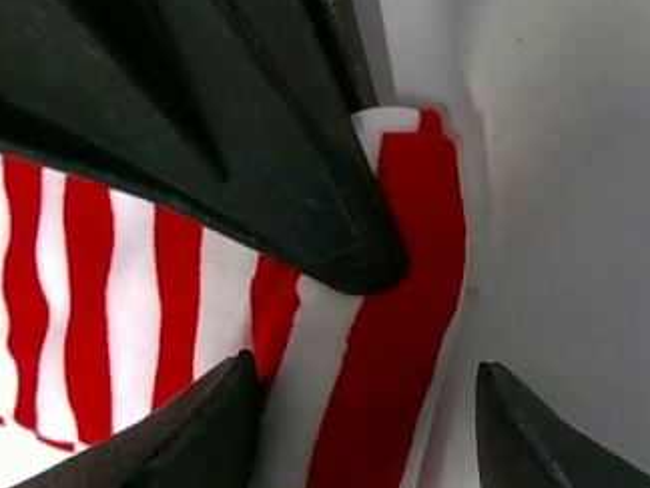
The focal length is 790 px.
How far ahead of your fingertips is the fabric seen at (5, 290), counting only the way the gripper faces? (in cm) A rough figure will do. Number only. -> 6
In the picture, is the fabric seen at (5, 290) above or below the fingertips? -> above
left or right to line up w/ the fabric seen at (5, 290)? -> left
